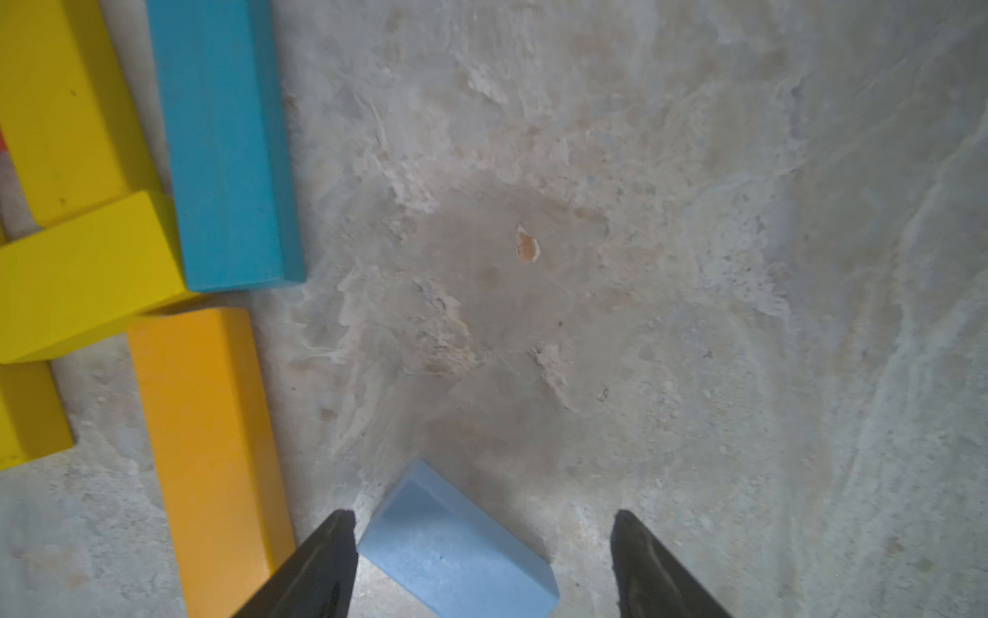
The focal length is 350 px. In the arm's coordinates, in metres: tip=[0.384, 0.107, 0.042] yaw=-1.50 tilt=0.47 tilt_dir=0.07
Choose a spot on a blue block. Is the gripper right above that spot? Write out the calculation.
Blue block: pixel (211, 37)
Spot straight below the gripper: (481, 480)
Offset right in the image: about -0.081 m
Offset up in the image: about 0.129 m
Image right, in the arm's axes = (cos(yaw), sin(yaw)) = (cos(-1.50), sin(-1.50)) = (0.071, -0.997)
Image up, in the arm's axes = (-sin(yaw), cos(yaw)) = (0.997, 0.071)
Move = offset right * image right + offset up * image up = -0.081 * (0.071, -0.997) + 0.129 * (0.997, 0.071) = (0.123, 0.090) m
New position = tip + move = (0.384, 0.107) + (0.123, 0.090) = (0.507, 0.197) m
Length of the move = sqrt(0.123^2 + 0.090^2) = 0.152 m
Lined up (within 0.02 m)? 0.152 >= 0.02, so no
